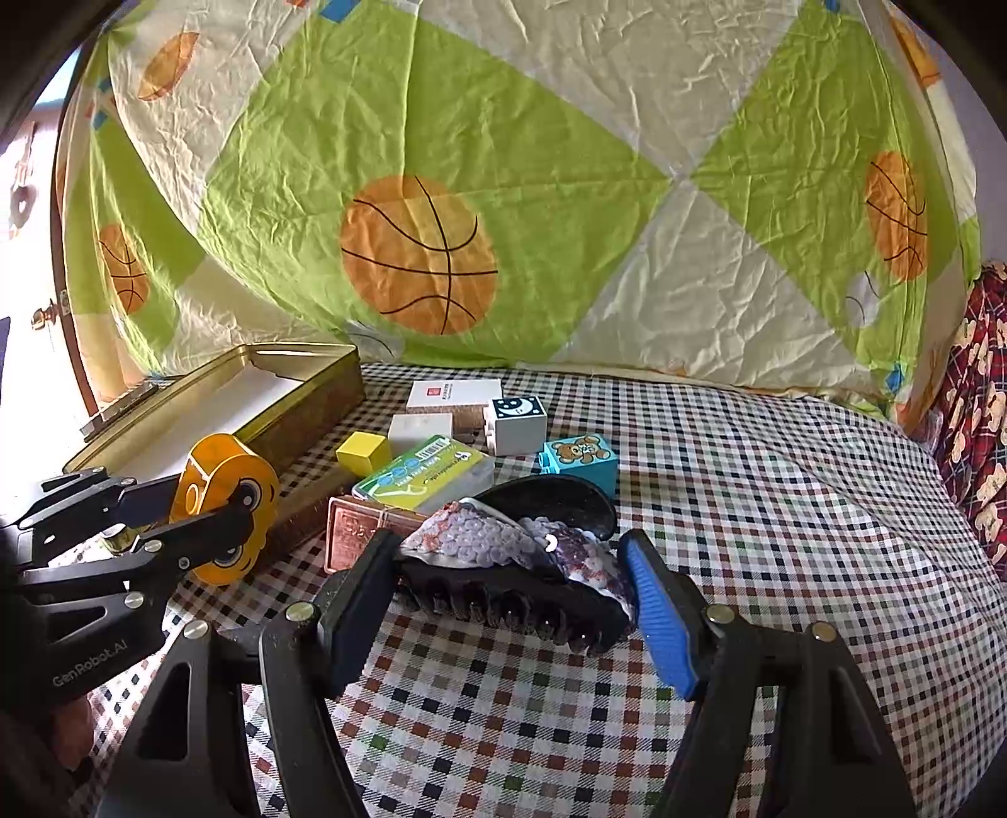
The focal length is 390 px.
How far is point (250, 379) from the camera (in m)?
0.383
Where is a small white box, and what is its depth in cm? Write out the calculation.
Pixel: (515, 421)
Endpoints: (485, 427), (547, 423)
Span in the image = √((547 - 485)² + (427 - 423)²) = 62 px
Actual span ≈ 4.3 cm
Depth = focal length × actual span / span in the image = 390 × 4.3 / 62 = 27.0 cm
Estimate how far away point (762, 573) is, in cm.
17.8
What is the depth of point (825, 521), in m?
0.203
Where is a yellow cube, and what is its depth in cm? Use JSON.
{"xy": [365, 452], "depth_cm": 23.5}
